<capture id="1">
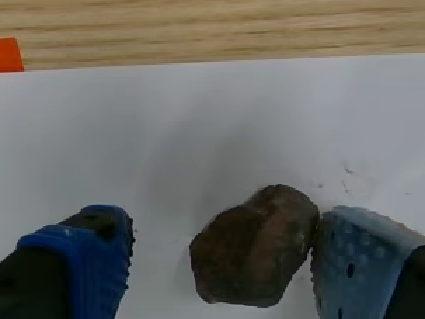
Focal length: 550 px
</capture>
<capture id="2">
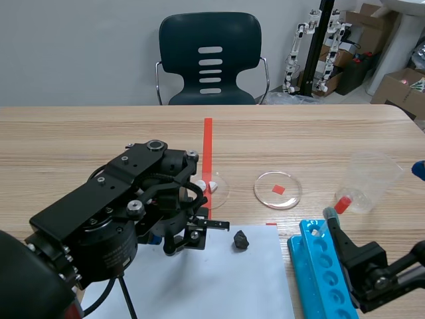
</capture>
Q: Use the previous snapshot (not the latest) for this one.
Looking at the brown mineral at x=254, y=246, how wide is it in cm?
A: Roughly 2.1 centimetres.
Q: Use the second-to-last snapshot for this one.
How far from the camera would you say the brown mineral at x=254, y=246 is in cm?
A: Roughly 11.8 centimetres.
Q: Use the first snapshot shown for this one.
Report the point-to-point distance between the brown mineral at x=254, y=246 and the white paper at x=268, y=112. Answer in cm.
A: Roughly 2.8 centimetres.
